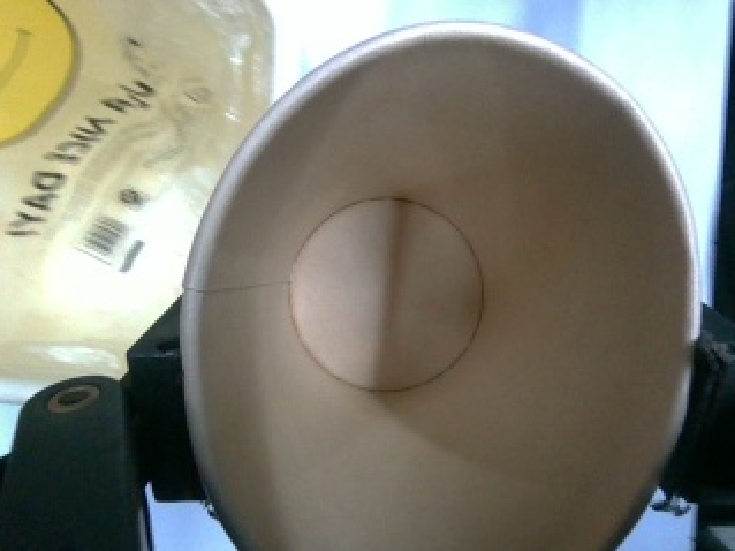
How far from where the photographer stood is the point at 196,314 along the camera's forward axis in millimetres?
59

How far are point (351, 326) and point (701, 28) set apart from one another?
36.8 cm

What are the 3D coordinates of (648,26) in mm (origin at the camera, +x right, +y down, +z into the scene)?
(194, -171, 337)

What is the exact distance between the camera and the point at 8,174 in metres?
0.240

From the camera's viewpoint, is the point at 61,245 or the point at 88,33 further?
the point at 61,245

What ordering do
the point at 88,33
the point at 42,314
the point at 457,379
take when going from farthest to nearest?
the point at 42,314, the point at 88,33, the point at 457,379

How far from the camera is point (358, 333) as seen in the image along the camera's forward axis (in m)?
0.125

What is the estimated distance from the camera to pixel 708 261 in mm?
333

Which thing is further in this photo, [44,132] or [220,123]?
[220,123]

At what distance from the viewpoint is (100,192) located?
277mm

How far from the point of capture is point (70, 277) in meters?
0.289

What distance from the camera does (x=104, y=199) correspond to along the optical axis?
0.281 meters

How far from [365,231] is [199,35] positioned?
14.1cm

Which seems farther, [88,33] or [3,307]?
[3,307]

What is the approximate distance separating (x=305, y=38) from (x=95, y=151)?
0.148m

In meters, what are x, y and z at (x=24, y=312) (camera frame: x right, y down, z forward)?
(-0.187, 0.020, 0.276)

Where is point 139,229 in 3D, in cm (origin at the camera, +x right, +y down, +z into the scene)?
(-13.3, -2.7, 29.5)

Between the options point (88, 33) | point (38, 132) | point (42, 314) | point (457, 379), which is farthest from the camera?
point (42, 314)

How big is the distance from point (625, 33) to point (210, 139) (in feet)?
0.933

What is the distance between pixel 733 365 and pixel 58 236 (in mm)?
306

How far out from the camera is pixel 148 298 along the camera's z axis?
0.301 meters

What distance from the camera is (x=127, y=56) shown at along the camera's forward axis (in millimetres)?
223
